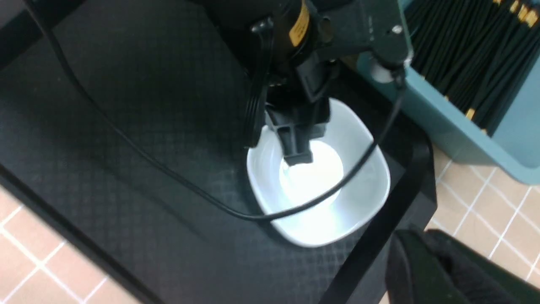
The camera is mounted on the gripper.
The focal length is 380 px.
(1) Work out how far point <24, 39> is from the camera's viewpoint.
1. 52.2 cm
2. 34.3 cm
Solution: 2. 34.3 cm
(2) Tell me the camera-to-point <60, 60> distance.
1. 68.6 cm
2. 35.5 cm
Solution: 2. 35.5 cm
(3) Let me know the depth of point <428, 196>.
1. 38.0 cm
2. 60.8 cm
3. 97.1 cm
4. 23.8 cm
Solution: 1. 38.0 cm
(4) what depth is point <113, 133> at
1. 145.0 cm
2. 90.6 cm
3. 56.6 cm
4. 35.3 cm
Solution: 4. 35.3 cm
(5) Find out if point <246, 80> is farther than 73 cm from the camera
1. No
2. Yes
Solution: 1. No
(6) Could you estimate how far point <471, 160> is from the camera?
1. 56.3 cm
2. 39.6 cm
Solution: 2. 39.6 cm
